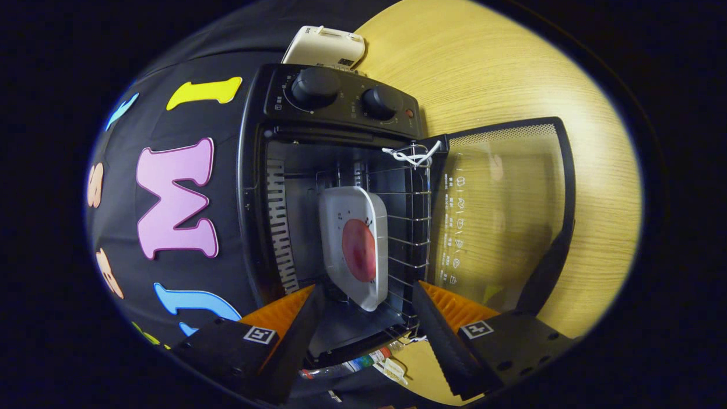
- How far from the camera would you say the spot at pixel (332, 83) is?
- 4.4 in
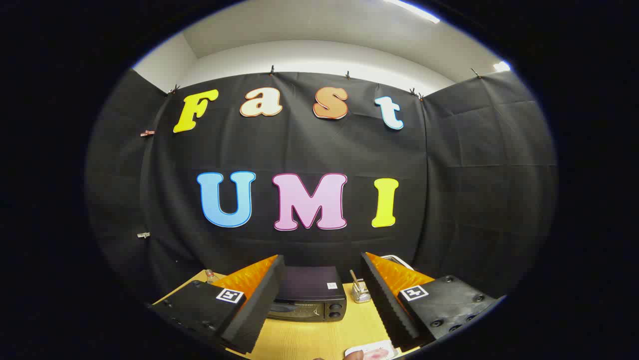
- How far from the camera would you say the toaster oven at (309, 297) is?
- 14.5 in
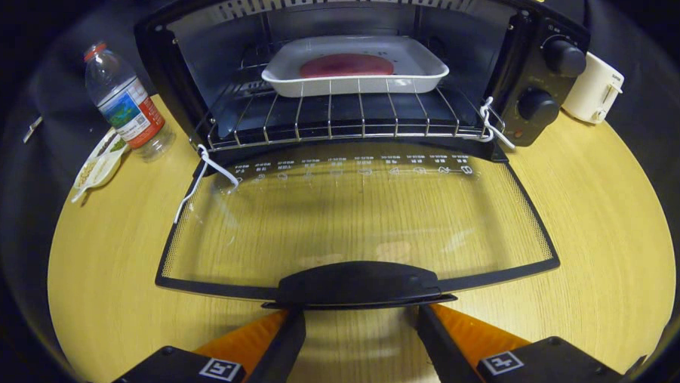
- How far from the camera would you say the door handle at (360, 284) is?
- 5.2 in
